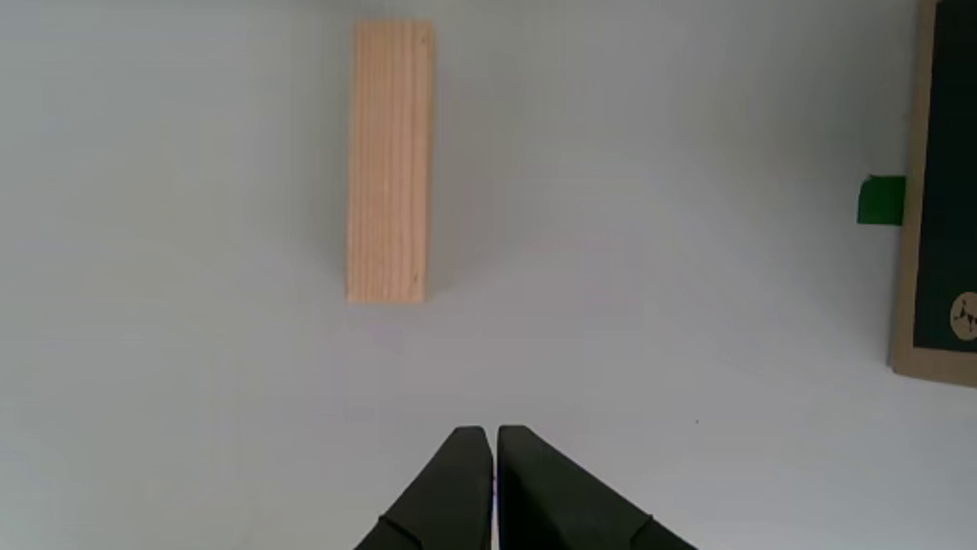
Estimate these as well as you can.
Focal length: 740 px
Tell me how wide the wooden block is. [centimetres]
3.6 cm
What would the wooden block measure tip to tip in centimetres?
12.2 cm
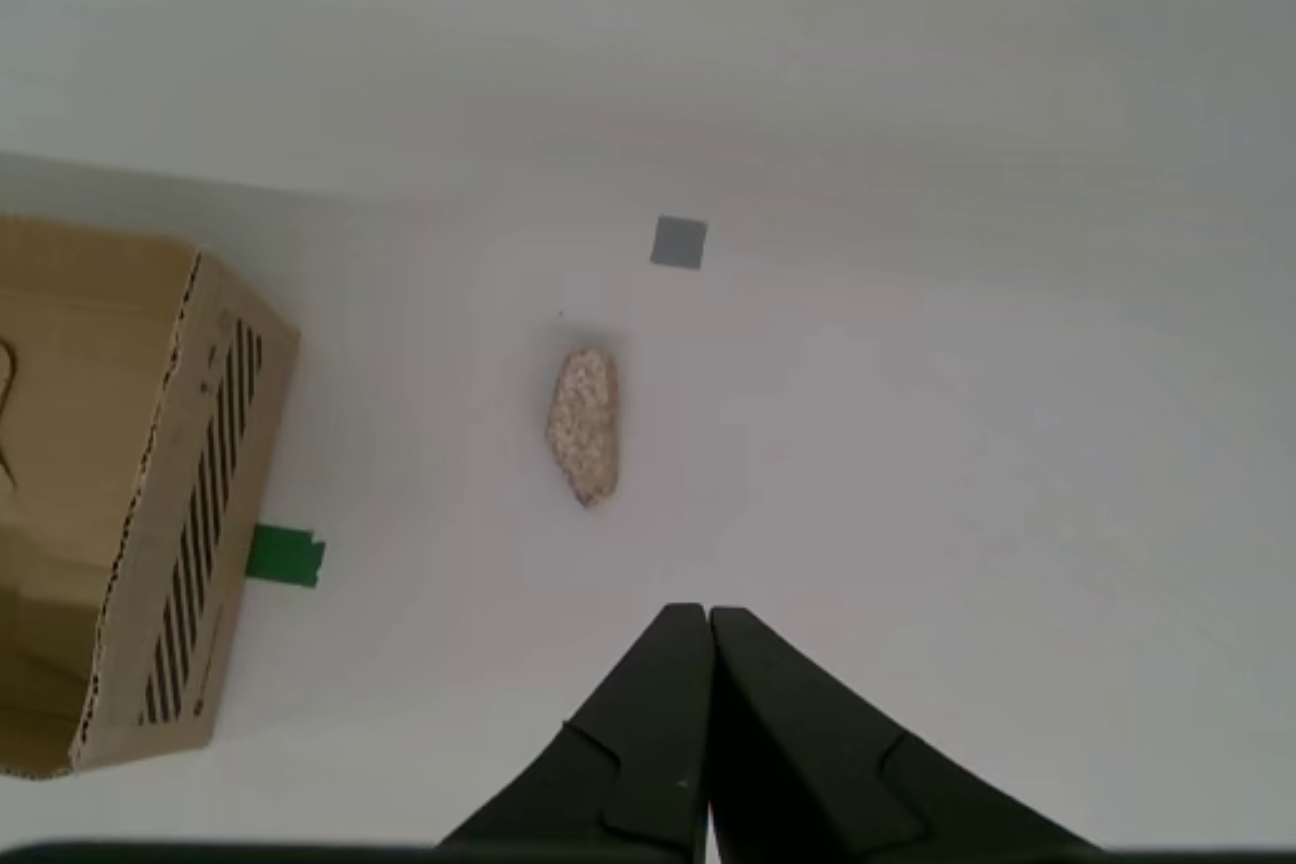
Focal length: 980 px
Tell me how wide the rock is. [centimetres]
3.4 cm
What would the rock measure tip to tip in centimetres?
7.4 cm
